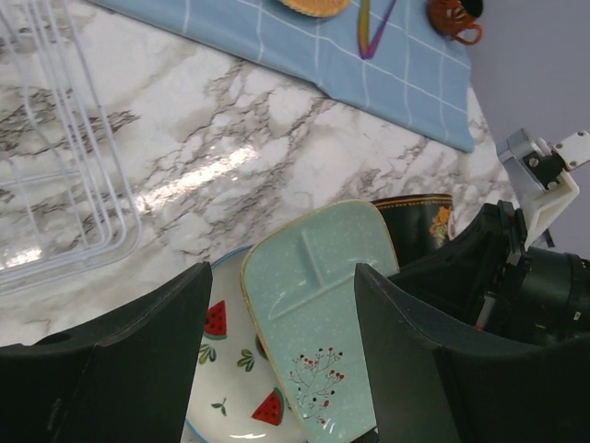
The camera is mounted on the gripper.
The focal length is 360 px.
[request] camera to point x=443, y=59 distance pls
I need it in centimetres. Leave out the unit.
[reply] 59.9
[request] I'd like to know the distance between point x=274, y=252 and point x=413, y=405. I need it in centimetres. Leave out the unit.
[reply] 21.8
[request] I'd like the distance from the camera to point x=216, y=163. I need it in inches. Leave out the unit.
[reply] 14.7
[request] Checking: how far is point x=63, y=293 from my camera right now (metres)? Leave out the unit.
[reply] 0.294
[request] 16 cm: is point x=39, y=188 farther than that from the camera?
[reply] Yes
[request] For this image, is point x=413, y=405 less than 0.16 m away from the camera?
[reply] Yes
